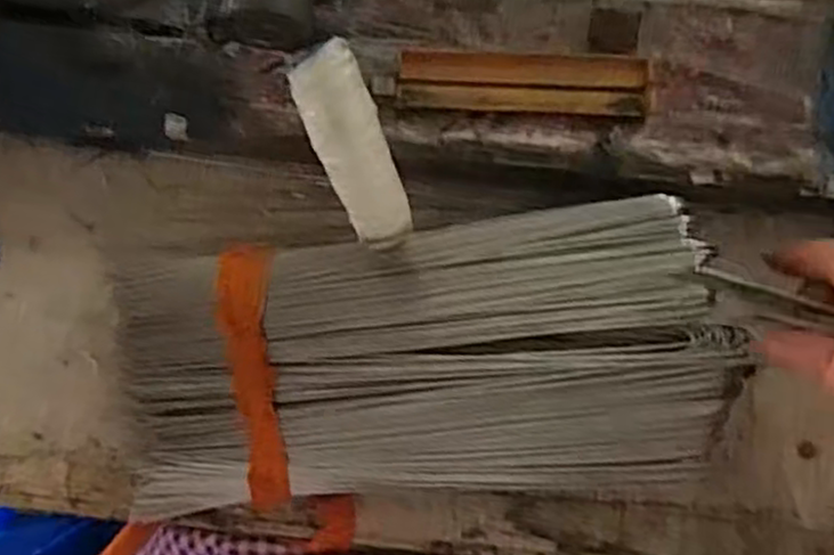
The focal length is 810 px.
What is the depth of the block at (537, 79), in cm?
38.0
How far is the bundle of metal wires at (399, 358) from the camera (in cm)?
36.4
